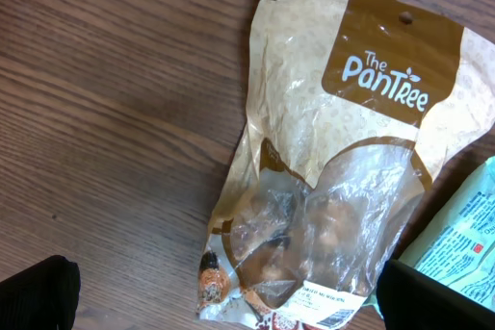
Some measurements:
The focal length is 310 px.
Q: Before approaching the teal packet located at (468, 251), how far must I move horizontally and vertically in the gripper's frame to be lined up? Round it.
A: right 6 in, then down 2 in
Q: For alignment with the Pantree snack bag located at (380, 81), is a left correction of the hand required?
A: no
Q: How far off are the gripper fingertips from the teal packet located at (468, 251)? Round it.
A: about 7 in
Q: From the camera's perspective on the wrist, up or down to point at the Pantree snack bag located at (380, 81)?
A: up
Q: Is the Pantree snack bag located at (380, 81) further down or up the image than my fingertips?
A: up
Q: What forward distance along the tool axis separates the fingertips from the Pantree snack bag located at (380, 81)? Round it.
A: about 4 in
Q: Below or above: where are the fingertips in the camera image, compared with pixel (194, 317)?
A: above
